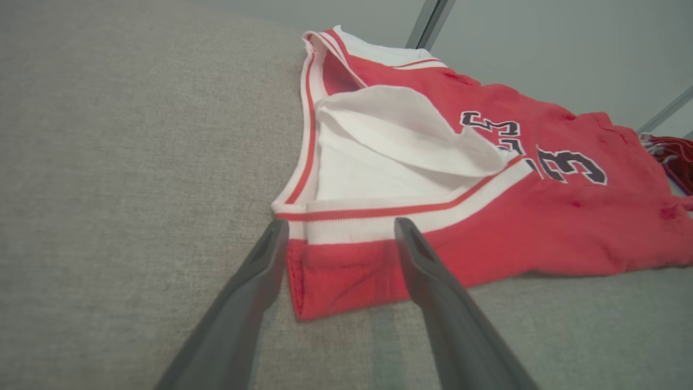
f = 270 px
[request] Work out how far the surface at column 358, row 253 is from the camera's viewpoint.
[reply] Approx. 4.5 inches.
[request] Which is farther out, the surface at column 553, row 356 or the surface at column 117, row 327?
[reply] The surface at column 553, row 356.
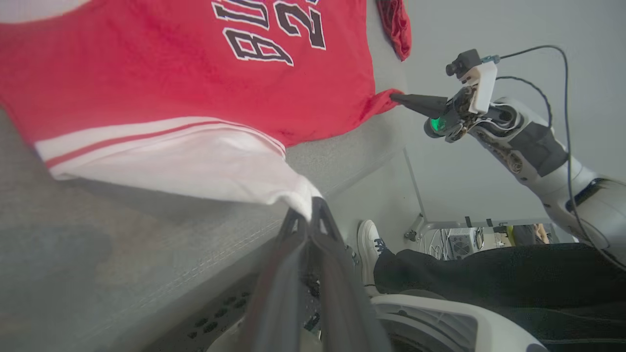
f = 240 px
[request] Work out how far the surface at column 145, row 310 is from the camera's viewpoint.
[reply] Approx. 5.7 inches.
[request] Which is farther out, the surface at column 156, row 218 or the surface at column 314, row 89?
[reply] The surface at column 314, row 89.
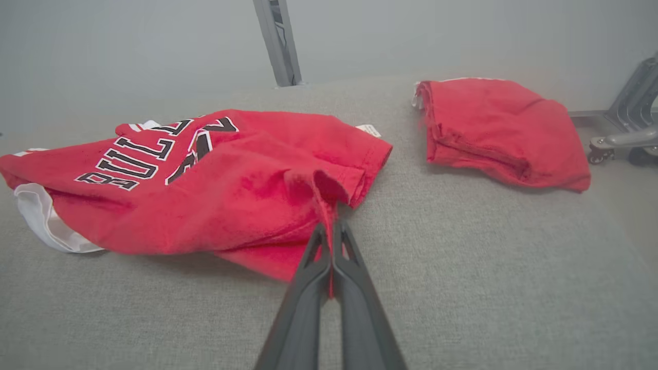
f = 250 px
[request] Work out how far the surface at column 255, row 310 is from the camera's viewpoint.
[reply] Approx. 7.7 inches.
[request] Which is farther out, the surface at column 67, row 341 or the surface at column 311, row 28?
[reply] The surface at column 311, row 28.
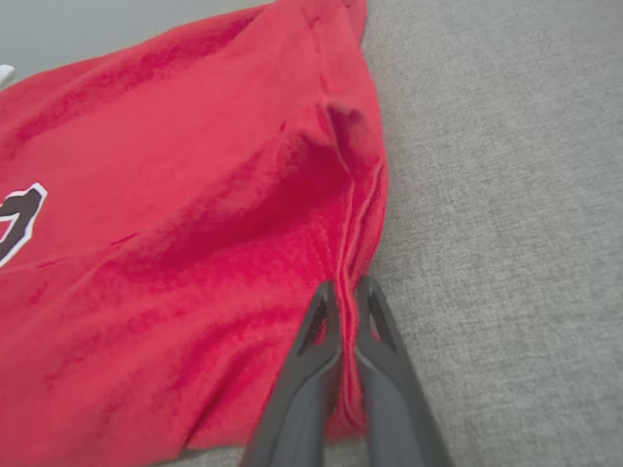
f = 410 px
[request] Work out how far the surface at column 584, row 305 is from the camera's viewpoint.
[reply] Approx. 3.9 inches.
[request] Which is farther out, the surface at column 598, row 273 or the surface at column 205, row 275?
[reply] The surface at column 205, row 275.
